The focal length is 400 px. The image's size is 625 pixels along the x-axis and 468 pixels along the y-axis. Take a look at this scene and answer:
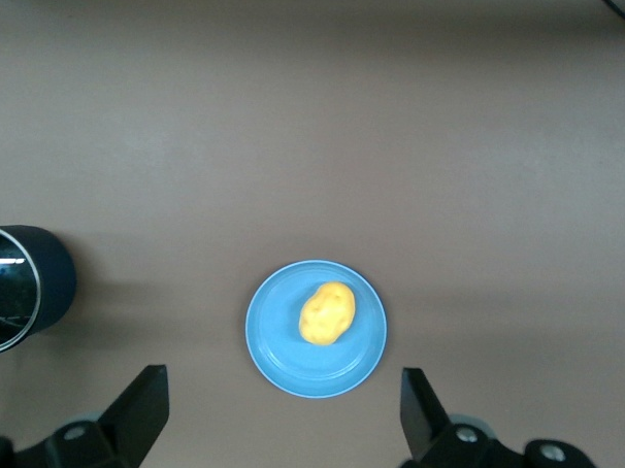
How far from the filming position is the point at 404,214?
0.574 metres

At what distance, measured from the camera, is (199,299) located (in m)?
0.590

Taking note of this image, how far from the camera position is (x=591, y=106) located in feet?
1.827

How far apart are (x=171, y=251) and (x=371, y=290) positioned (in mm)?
296

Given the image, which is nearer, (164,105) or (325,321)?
(325,321)

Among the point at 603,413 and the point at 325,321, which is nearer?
the point at 325,321

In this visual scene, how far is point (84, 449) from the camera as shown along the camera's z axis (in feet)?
0.328

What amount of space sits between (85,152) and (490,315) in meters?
0.639

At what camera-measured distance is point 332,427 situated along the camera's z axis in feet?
1.965

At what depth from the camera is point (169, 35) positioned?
563mm

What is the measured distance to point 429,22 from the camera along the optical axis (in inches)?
21.80

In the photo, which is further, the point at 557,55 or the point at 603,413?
the point at 603,413

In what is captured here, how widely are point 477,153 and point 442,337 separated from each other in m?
0.272

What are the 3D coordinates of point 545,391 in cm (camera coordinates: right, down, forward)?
(34.6, 23.4, 58.8)

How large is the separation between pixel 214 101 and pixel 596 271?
0.606 meters

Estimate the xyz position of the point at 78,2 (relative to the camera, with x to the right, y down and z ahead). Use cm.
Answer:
(-33.3, -33.0, 56.3)

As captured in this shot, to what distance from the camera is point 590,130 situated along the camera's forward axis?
559 millimetres

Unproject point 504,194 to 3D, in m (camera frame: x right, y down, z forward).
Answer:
(0.276, -0.057, 0.569)

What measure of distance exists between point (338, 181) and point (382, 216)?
80 mm

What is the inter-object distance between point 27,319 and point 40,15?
43.6 centimetres

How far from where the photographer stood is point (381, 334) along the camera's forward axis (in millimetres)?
565
